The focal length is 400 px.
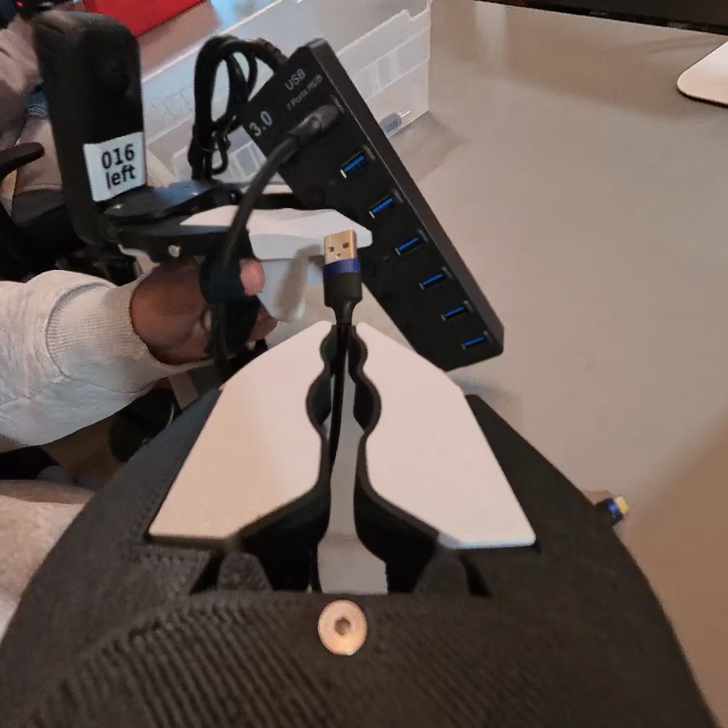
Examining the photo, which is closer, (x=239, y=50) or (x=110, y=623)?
(x=110, y=623)

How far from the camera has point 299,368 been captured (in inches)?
4.10

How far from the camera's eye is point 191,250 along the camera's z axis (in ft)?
0.602

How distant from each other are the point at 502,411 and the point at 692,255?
0.545 feet

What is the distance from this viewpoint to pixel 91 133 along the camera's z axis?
7.49 inches

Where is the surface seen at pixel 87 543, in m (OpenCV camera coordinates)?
(-0.044, 0.028, 0.062)

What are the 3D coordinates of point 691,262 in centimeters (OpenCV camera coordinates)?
(21.1, -6.7, 26.7)

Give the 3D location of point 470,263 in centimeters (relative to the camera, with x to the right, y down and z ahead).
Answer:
(8.2, -7.9, 31.0)

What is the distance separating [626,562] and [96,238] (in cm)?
27.6

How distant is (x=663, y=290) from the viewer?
0.858 ft

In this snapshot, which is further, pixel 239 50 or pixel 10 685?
pixel 239 50

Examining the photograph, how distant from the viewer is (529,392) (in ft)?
0.811

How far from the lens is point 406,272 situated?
19.7 centimetres

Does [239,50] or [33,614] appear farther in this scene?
[239,50]

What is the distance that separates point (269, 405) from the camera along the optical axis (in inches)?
3.61

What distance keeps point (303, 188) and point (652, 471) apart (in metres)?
0.222

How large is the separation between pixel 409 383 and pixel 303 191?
0.130 meters

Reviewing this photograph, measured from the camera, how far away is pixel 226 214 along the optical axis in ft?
0.637

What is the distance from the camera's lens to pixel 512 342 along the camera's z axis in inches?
10.51

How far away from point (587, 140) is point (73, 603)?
44.1 cm

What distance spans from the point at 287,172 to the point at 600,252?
227mm
